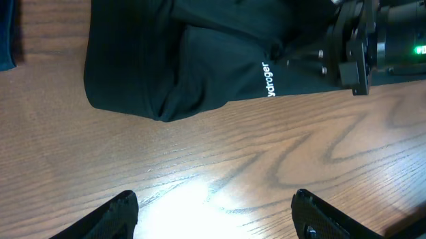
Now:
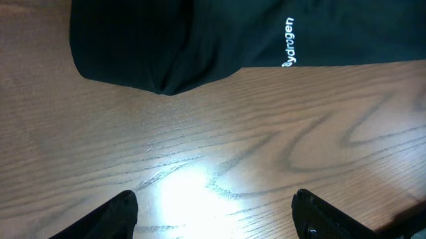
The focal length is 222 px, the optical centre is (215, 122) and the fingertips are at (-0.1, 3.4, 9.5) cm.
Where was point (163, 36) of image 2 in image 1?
[159, 74]
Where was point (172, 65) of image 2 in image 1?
[167, 97]
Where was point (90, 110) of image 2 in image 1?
[98, 136]
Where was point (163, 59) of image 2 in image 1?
[160, 92]
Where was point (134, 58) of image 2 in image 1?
[136, 91]
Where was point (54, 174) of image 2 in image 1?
[65, 194]
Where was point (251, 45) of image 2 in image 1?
[234, 83]
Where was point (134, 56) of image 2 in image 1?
[136, 89]
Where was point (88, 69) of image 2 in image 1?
[98, 100]
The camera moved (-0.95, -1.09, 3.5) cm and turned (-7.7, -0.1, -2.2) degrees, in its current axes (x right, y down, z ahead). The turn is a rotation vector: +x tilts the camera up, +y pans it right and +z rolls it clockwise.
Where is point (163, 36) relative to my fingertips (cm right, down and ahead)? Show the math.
Same point in image 1: (159, 74)
Lens distortion: small
Without the rotation = (159, 74) rotated by (7.7, 0.1, 2.2) degrees = (160, 39)
Shift in x = 160 − 163 = -3 px, too small to triangulate
Depth by eye ≈ 21.1 cm
Right of the camera = (x − centre x) × depth ÷ focal length = (163 − 215) × 21.1 ÷ 222 = -4.9 cm
Down from the camera = (y − centre y) × depth ÷ focal length = (36 − 122) × 21.1 ÷ 222 = -8.2 cm
From the fingertips = (right, down, depth) − fingertips = (-4.9, -8.2, 21.1) − (-0.1, 3.4, 9.5) = (-4.8, -11.6, 11.6) cm
Would the fingertips close on that exact spot? no
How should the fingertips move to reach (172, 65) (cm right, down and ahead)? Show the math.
Same point in image 1: (167, 97)
Lens distortion: small
Without the rotation = (167, 97) rotated by (7.7, 0.1, 2.2) degrees = (168, 64)
Shift in x = 168 − 172 = -4 px, too small to triangulate
Depth by eye ≈ 21.1 cm
Right of the camera = (x − centre x) × depth ÷ focal length = (172 − 215) × 21.1 ÷ 222 = -4.1 cm
Down from the camera = (y − centre y) × depth ÷ focal length = (65 − 122) × 21.1 ÷ 222 = -5.4 cm
From the fingertips = (right, down, depth) − fingertips = (-4.1, -5.4, 21.1) − (-0.1, 3.4, 9.5) = (-4.0, -8.8, 11.6) cm
Would the fingertips close on that exact spot? no
